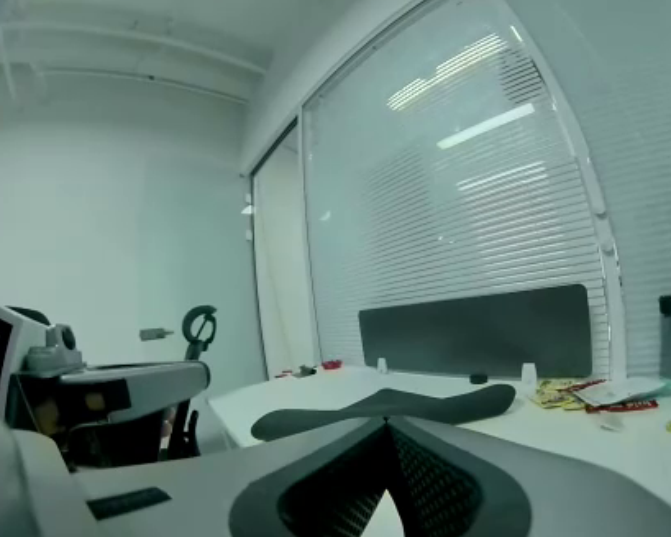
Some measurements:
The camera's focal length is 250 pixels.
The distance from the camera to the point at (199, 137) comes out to 205.0 cm.
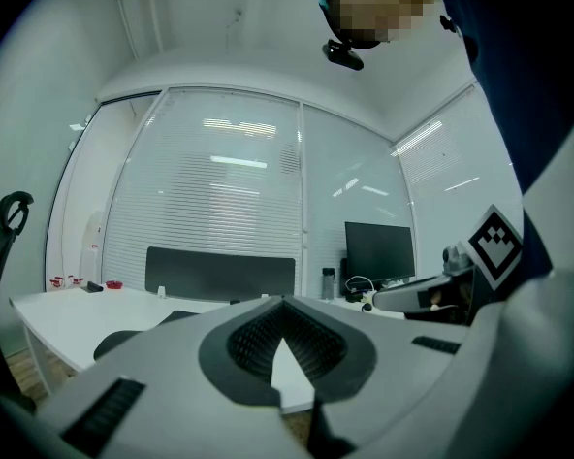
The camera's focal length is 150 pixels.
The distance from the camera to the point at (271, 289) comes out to 73.4 cm.
